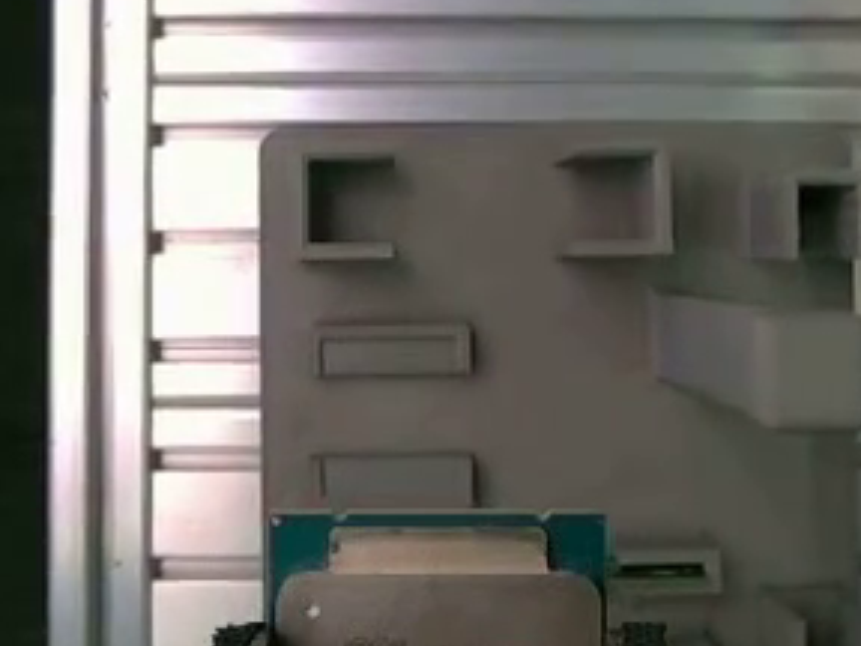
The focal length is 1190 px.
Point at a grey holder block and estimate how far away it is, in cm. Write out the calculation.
Location: (784, 369)
Opposite edges: (756, 418), (766, 308)
Size in the image = sqrt((766 - 756)^2 + (418 - 308)^2) = 110 px
Actual size ≈ 2.8 cm
Depth = focal length * actual size / size in the image = 1190 * 2.8 / 110 = 30.3 cm
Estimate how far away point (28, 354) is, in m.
1.268
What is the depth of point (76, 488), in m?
0.433
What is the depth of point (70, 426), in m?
0.434
